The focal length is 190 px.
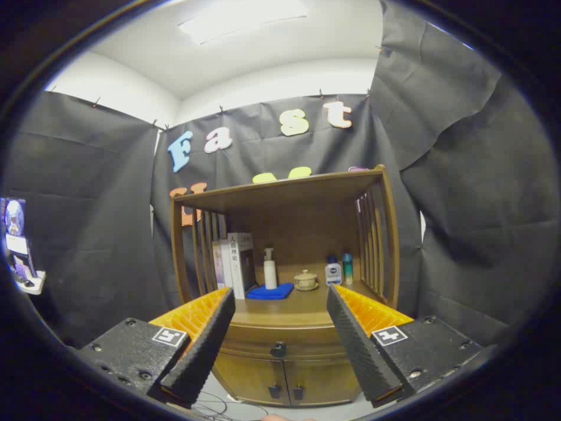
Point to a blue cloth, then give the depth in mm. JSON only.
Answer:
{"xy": [273, 294], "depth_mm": 588}

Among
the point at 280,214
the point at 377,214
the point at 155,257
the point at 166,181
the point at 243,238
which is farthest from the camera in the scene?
the point at 166,181

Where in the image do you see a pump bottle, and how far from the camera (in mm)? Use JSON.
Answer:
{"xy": [270, 268], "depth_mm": 693}

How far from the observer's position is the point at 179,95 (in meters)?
2.093

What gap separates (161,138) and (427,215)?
2.081 m

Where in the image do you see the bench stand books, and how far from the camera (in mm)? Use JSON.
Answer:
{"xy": [234, 264], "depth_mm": 600}

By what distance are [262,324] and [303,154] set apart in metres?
1.075

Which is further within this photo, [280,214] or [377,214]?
[280,214]

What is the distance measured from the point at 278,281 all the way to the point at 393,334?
71.9 cm

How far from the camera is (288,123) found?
1234mm

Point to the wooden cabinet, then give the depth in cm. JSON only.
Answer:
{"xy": [284, 352], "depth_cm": 33.2}

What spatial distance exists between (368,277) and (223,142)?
128.8cm

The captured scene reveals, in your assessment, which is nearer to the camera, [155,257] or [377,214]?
[377,214]

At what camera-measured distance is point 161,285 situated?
102.4 centimetres

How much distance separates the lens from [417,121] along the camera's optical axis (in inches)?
27.99

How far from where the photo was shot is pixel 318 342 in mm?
327

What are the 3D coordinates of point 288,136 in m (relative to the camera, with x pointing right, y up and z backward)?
(0.050, 0.581, -1.205)

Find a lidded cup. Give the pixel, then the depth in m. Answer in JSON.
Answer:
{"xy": [305, 279], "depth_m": 0.632}

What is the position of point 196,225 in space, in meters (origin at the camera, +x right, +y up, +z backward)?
(-0.265, -0.054, -0.554)

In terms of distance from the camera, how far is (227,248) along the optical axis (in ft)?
2.007

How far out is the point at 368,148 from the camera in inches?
42.54

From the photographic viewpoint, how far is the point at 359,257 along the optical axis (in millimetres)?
668
